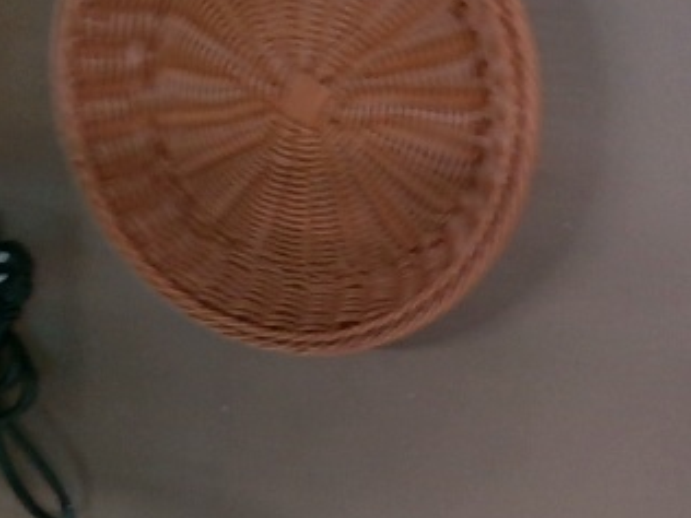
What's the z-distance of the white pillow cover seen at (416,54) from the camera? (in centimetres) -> I can't spot any white pillow cover.
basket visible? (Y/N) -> Y.
